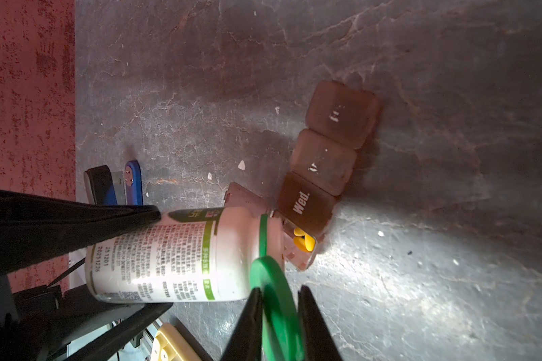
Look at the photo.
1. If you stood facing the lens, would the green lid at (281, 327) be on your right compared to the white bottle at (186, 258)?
No.
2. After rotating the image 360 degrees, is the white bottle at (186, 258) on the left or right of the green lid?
Left.
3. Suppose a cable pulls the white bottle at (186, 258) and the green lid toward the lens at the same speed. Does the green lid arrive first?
Yes.
